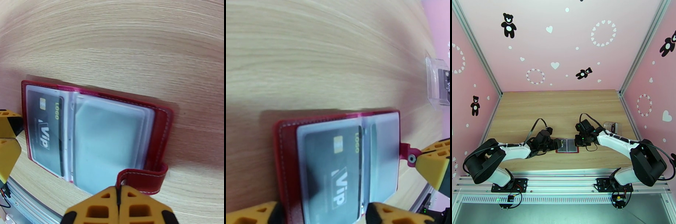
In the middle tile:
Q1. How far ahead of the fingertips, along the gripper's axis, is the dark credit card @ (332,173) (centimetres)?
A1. 2.5 centimetres

